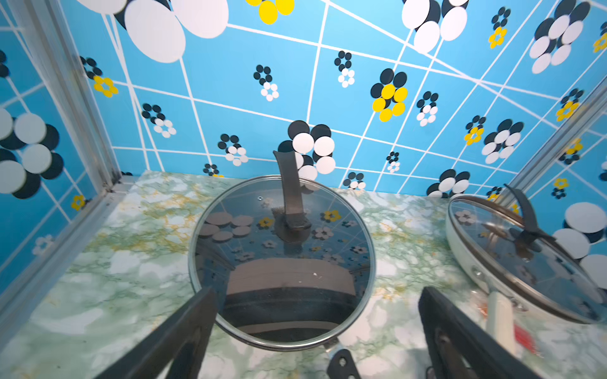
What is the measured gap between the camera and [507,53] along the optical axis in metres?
0.482

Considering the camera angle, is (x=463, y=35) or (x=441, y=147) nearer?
(x=463, y=35)

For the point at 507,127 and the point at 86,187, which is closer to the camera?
the point at 86,187

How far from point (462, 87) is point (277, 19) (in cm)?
45.2

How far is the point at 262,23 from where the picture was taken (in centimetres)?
39.4

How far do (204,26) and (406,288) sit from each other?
0.625 m

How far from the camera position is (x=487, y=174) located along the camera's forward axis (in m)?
0.705

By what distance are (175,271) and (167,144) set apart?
0.912ft

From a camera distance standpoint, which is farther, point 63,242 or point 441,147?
point 441,147

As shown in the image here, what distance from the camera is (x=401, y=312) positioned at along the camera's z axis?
0.410 m

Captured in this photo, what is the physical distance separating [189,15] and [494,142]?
0.818 m

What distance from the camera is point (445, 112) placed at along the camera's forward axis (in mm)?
552

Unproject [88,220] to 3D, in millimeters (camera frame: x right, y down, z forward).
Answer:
(-453, 79, 427)

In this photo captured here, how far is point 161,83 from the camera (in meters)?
0.423

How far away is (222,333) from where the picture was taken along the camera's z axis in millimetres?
318

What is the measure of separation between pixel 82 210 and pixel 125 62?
0.995 ft

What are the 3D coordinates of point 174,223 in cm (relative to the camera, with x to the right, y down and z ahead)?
(-28.5, 8.6, 43.4)

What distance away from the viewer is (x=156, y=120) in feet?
1.509

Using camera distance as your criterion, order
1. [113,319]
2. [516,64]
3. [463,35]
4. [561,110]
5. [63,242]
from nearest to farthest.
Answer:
[113,319], [63,242], [463,35], [516,64], [561,110]

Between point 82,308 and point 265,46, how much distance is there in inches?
19.37

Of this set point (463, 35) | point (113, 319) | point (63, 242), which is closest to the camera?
point (113, 319)

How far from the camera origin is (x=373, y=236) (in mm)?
541

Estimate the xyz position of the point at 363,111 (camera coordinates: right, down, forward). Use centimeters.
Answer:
(12.3, -15.5, 52.3)
